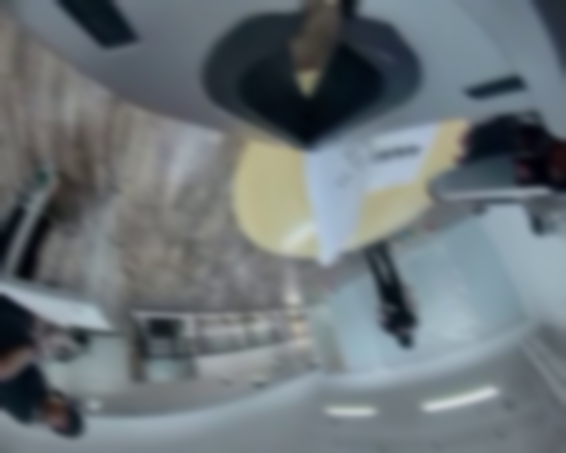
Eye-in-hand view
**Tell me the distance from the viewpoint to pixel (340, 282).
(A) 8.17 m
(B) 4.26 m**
B

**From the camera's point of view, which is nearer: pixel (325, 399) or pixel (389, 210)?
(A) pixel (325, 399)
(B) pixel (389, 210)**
B

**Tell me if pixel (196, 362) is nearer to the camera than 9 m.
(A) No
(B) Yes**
B

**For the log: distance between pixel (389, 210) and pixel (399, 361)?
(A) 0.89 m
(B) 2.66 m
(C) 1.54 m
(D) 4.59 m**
D

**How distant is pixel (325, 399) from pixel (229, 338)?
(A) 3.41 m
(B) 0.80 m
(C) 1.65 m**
A

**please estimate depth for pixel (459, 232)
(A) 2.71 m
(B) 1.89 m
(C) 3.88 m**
A

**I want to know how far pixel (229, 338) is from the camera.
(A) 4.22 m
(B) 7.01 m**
A

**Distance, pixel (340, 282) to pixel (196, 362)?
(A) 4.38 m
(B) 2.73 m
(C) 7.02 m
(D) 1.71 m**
A

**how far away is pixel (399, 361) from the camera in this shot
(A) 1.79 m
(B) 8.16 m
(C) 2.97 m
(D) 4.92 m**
C

